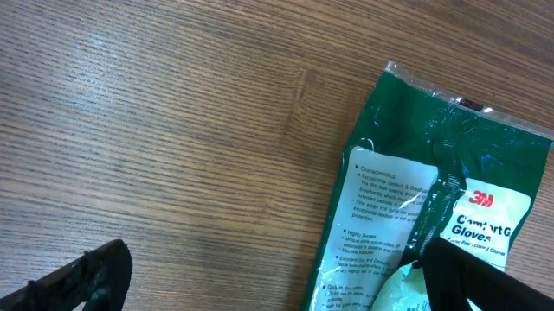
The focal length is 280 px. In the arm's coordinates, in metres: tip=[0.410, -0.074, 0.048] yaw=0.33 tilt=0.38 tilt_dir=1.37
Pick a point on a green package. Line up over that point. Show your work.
Green package: at (441, 171)
Where the gripper would land: (254, 205)
Error right in the picture ≈ 0.104 m
Error up in the picture ≈ 0.018 m
Picture right, in the arm's axes = (cos(yaw), sin(yaw)) = (cos(0.33), sin(0.33)) = (0.946, 0.324)
Picture up, in the arm's axes = (-sin(yaw), cos(yaw)) = (-0.324, 0.946)
Move = error right * picture right + error up * picture up = 0.104 * (0.946, 0.324) + 0.018 * (-0.324, 0.946) = (0.093, 0.051) m
Target = tip + move = (0.410, -0.074) + (0.093, 0.051) = (0.503, -0.023) m
Distance to move = sqrt(0.093^2 + 0.051^2) = 0.106 m
Already lined up (within 0.02 m)? 0.106 >= 0.02, so no
